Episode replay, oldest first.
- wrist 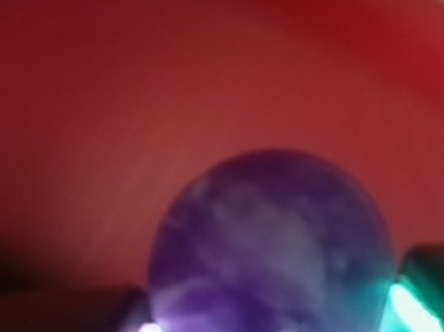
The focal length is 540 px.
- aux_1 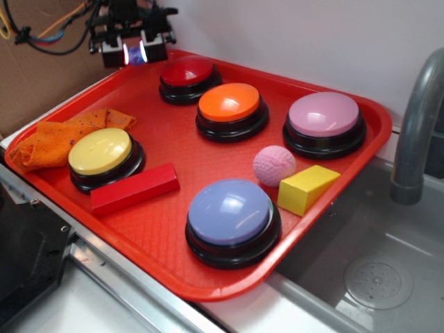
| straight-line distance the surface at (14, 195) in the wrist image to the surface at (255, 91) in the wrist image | 53 mm |
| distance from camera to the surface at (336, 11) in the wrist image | 111 mm |
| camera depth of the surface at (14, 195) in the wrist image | 108 mm |
